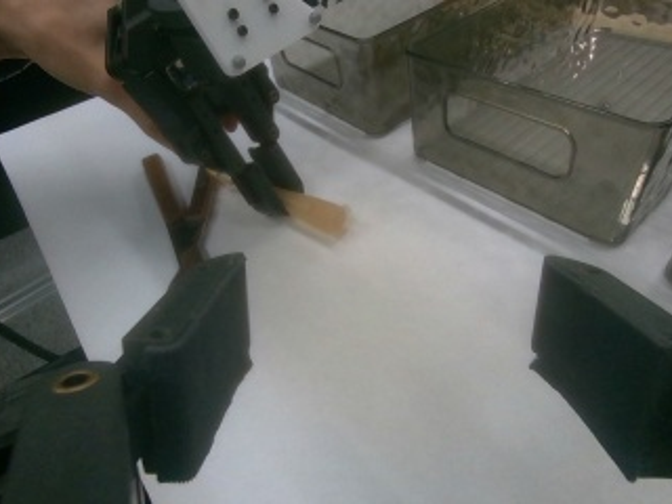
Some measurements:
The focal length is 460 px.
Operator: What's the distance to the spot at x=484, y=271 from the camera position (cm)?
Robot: The depth is 24.6 cm.
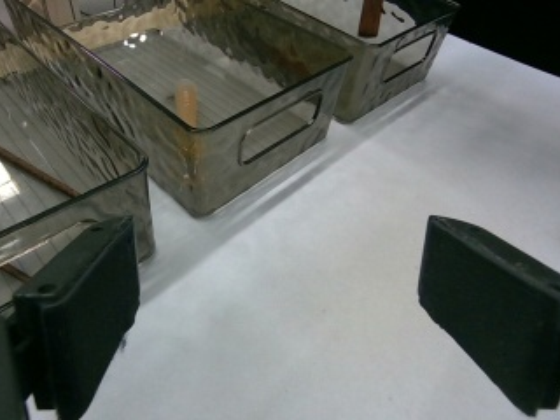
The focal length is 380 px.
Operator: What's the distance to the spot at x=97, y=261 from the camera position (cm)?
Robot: The depth is 7.1 cm.
